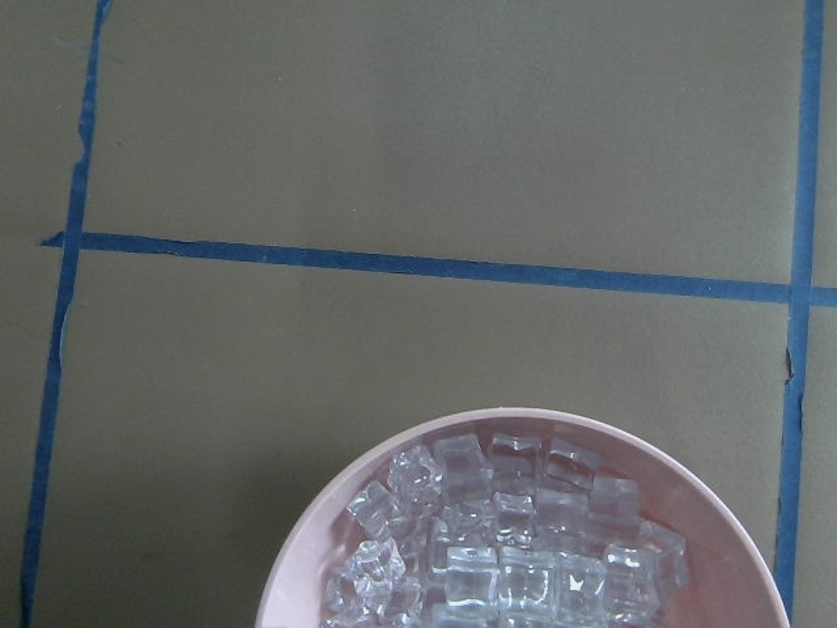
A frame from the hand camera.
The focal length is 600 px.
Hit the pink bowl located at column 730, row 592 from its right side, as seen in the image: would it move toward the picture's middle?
yes

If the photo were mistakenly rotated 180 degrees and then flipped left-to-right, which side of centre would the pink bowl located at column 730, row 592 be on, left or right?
right

